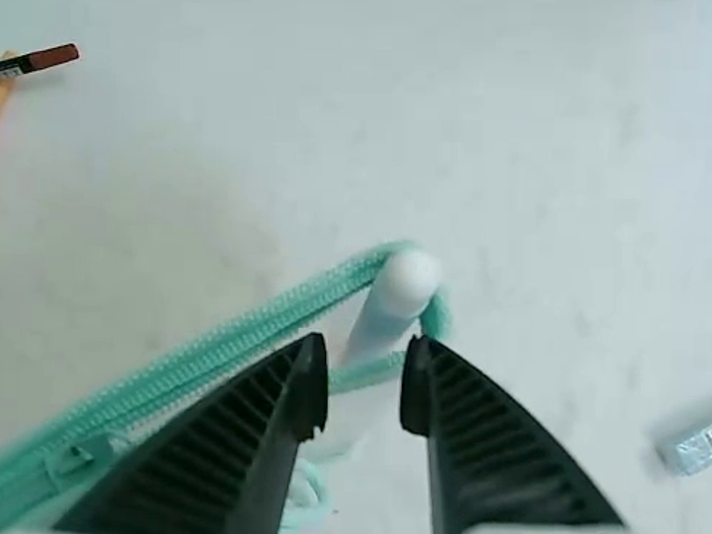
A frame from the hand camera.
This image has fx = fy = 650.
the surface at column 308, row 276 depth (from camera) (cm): 36
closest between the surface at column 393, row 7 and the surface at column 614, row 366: surface at column 614, row 366
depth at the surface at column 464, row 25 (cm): 40
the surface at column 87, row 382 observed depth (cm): 34
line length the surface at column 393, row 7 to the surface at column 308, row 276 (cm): 18
